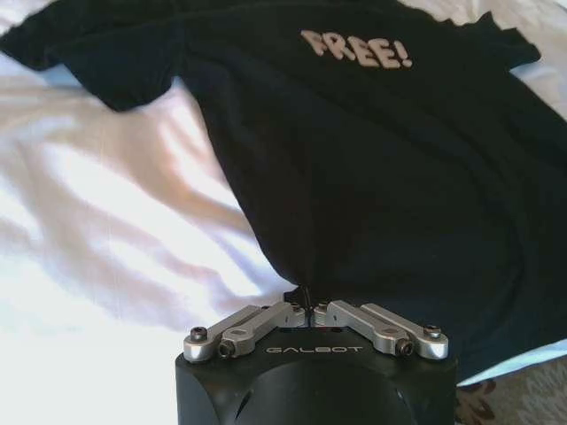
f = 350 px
Query: distance from pixel (467, 34) to pixel (472, 47), in millimeters? Reply in plain English.
Result: From pixel (467, 34) to pixel (472, 47) it is 55 millimetres.
Query: Nearer to camera: pixel (224, 91), or pixel (472, 47)? Reply in plain English.
Result: Between pixel (224, 91) and pixel (472, 47), the one more in the foreground is pixel (224, 91).
Query: What's the camera's distance to pixel (205, 189), in millimeters? Reply in plain English.
Result: The depth of pixel (205, 189) is 295 millimetres.
Query: Give me the depth of pixel (97, 65). Measure in millimeters. Reply in plain English.
Result: The z-distance from the camera to pixel (97, 65) is 338 millimetres.
